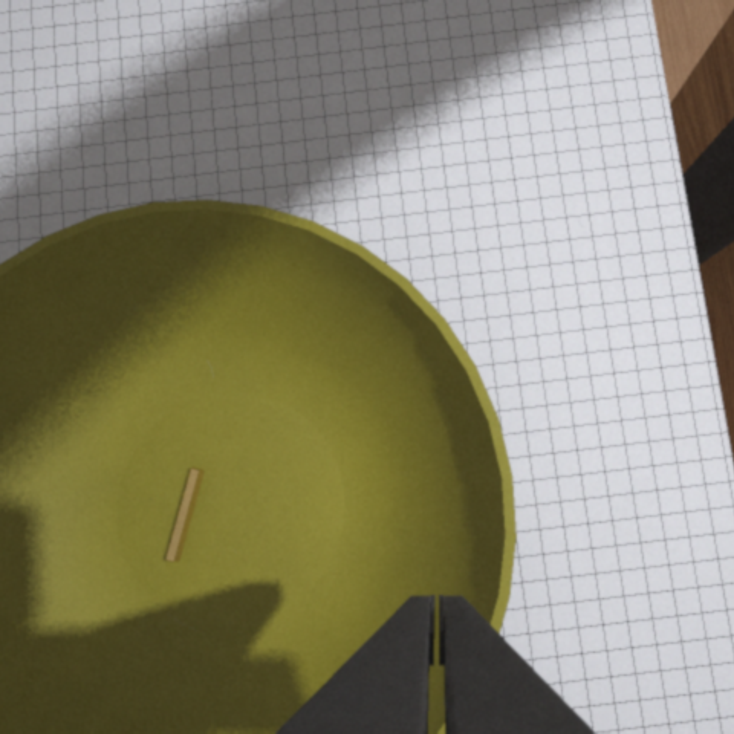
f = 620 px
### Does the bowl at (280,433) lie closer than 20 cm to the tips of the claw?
yes

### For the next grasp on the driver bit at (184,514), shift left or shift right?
left

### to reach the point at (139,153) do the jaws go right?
no

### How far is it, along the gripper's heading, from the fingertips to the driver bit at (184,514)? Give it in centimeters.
9 cm

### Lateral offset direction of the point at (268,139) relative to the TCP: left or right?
left

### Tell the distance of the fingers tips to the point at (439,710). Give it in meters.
0.07 m

